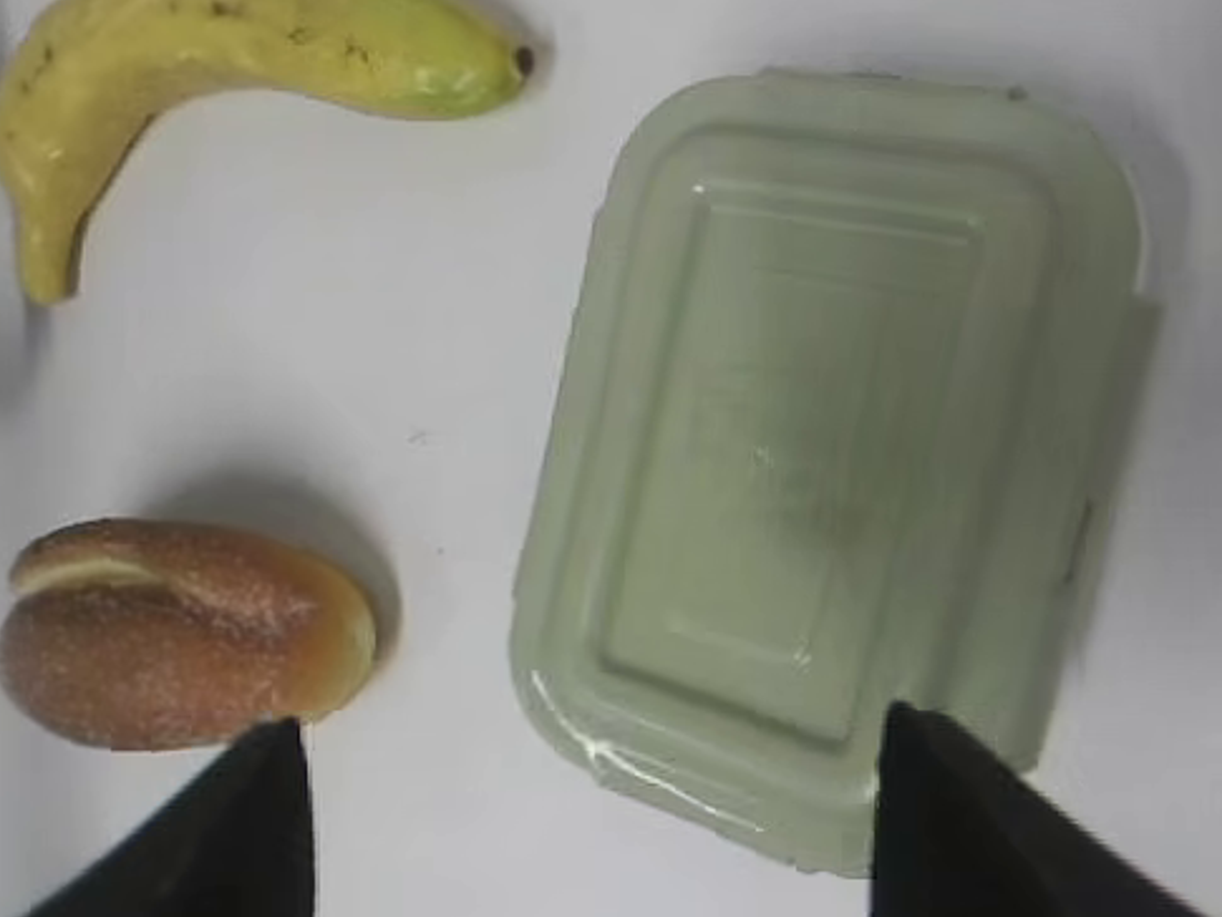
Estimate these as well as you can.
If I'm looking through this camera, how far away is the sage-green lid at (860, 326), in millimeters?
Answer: 219 millimeters
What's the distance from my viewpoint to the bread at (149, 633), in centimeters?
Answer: 30.9 centimeters
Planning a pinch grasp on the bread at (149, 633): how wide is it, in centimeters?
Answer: 5.7 centimeters
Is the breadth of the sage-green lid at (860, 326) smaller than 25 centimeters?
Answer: yes
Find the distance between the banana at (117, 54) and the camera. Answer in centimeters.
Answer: 34.1 centimeters
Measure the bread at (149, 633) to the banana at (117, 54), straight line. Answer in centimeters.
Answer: 16.1 centimeters
